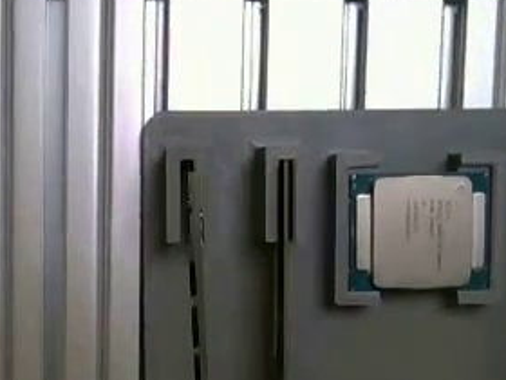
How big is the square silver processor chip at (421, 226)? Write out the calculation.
Real span ≈ 4.3 cm
Edges: (421, 176), (421, 288)
Span in the image = 288 - 176 = 112 px
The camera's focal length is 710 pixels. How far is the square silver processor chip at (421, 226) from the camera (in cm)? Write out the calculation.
Distance = focal length × real span / span in the image = 710 × 4.3 / 112 = 27.3 cm
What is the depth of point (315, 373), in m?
0.289
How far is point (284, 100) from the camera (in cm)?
28.6
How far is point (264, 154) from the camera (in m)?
0.282
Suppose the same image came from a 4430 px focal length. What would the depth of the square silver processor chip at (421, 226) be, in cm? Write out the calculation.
Distance = focal length × real span / span in the image = 4430 × 4.3 / 112 = 170.1 cm
